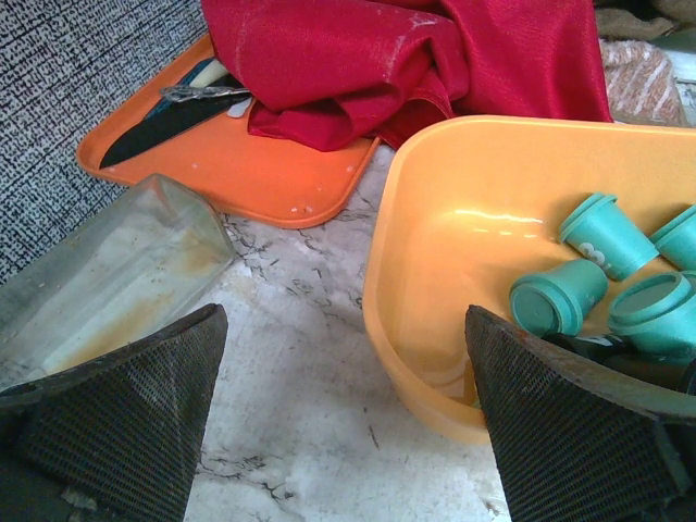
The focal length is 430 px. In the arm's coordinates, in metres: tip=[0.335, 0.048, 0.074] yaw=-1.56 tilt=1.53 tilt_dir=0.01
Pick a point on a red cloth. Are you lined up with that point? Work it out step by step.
Red cloth: at (339, 71)
Spot straight below the gripper: (345, 390)
Offset right in the picture ≈ 0.002 m
Offset up in the picture ≈ 0.168 m
Picture right, in the arm's axes = (cos(yaw), sin(yaw)) = (cos(-1.56), sin(-1.56)) = (0.011, -1.000)
Picture up, in the arm's axes = (-sin(yaw), cos(yaw)) = (1.000, 0.011)
Move = offset right × picture right + offset up × picture up = 0.002 × (0.011, -1.000) + 0.168 × (1.000, 0.011) = (0.168, 0.000) m
Goal = tip + move = (0.335, 0.048) + (0.168, 0.000) = (0.503, 0.048) m
Length of the move = √(0.168² + 0.000²) = 0.168 m
Lined up (within 0.02 m)? 0.168 ≥ 0.02, so no
